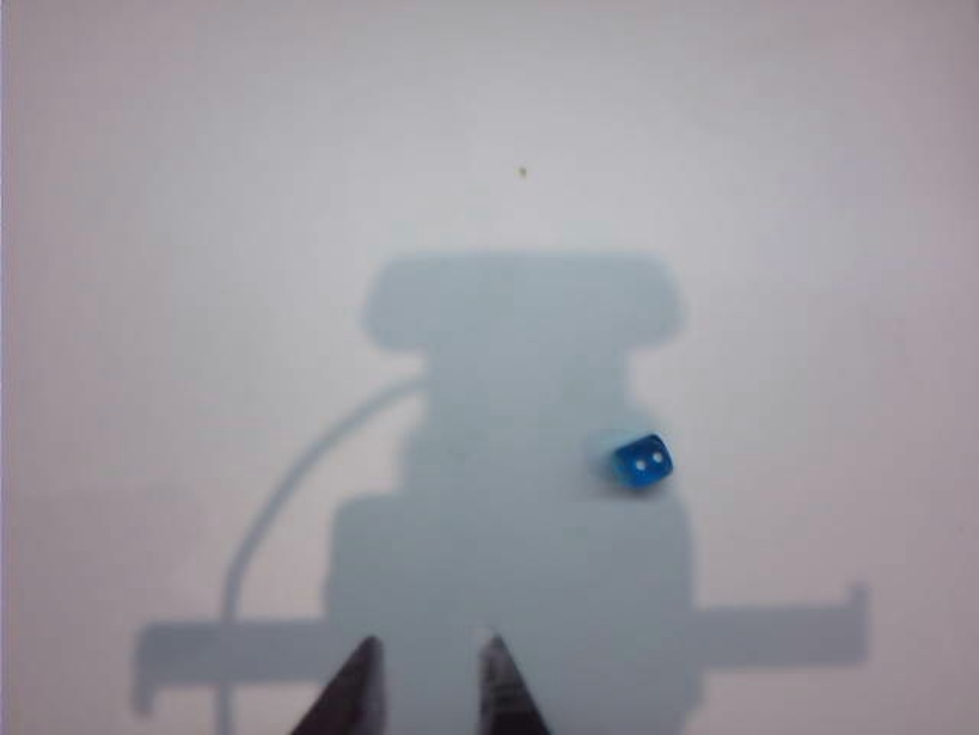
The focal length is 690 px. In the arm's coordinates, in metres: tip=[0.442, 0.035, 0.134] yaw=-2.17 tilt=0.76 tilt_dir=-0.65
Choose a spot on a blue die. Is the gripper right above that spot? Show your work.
Blue die: pixel (640, 463)
Going straight down, the gripper lands at: (453, 576)
Error right in the picture ≈ 0.047 m
Error up in the picture ≈ 0.029 m
Picture right, in the arm's axes = (cos(yaw), sin(yaw)) = (cos(-2.17), sin(-2.17)) = (-0.564, -0.826)
Picture up, in the arm's axes = (-sin(yaw), cos(yaw)) = (0.826, -0.564)
Move = error right × picture right + error up × picture up = 0.047 × (-0.564, -0.826) + 0.029 × (0.826, -0.564) = (-0.003, -0.055) m
Goal = tip + move = (0.442, 0.035) + (-0.003, -0.055) = (0.439, -0.020) m
Distance to move = √((-0.003)² + (-0.055)²) = 0.055 m
Lined up (within 0.02 m)? 0.055 ≥ 0.02, so no
